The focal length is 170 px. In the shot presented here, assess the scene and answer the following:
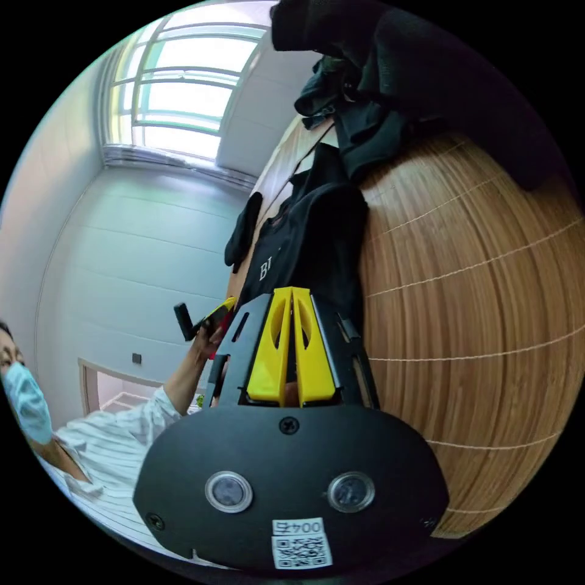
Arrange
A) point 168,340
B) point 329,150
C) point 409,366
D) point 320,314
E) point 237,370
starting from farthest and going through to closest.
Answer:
point 168,340, point 329,150, point 409,366, point 320,314, point 237,370

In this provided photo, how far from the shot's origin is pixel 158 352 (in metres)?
1.50

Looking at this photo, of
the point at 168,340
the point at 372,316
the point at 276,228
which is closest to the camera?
the point at 372,316

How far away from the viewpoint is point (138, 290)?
1545 millimetres

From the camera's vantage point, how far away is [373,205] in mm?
219

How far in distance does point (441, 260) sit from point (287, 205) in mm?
496

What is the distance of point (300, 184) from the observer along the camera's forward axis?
1.441 ft

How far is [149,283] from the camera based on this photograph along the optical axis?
5.366ft

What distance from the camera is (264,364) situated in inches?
2.78

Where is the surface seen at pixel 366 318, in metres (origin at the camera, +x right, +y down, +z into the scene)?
(0.095, 0.026, 0.199)

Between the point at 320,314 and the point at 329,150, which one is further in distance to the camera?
the point at 329,150

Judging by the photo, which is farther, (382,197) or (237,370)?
(382,197)

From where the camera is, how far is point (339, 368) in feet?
0.22

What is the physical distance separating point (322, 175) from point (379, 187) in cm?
15.4

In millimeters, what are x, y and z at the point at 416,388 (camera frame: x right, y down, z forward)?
(122, 88, 123)

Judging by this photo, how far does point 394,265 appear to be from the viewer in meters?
0.18

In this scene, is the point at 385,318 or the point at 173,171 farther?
the point at 173,171

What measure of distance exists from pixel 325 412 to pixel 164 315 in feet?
7.11

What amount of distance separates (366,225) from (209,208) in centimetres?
271.7

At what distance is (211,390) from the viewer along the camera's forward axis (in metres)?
0.06

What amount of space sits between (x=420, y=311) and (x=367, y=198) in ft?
0.64

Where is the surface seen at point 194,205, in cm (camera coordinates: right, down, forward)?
(-144.1, -137.9, 213.5)

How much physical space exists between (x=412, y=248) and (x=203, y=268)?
7.378 ft
